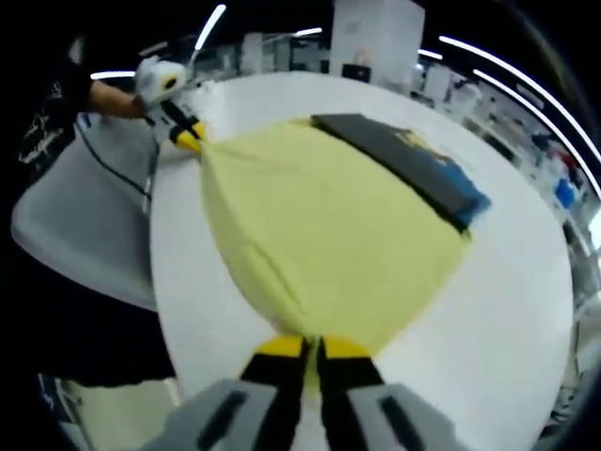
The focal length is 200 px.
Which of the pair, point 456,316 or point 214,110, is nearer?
point 456,316

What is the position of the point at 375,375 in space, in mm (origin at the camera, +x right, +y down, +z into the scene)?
(28, 56, 65)

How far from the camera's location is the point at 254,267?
0.144 metres

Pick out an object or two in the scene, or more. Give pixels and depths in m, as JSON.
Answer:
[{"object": "cloth", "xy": [302, 216], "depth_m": 0.179}]

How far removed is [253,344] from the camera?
11.4cm

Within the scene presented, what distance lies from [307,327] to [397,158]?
10.39 inches

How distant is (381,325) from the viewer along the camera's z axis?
0.395 ft

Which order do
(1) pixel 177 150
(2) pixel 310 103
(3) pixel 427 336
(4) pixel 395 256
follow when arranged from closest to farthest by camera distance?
1. (3) pixel 427 336
2. (4) pixel 395 256
3. (1) pixel 177 150
4. (2) pixel 310 103

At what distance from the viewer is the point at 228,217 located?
6.96 inches

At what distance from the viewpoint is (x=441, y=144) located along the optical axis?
0.332 metres

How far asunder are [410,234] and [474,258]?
8.2cm

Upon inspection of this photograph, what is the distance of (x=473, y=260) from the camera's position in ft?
0.491

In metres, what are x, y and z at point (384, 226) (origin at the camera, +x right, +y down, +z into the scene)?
(0.071, -0.014, 0.174)

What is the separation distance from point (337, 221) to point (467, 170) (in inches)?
12.57

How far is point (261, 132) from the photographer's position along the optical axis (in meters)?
0.301

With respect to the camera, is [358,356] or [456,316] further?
[456,316]

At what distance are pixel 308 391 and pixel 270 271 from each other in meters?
0.086

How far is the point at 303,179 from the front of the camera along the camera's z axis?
0.214m
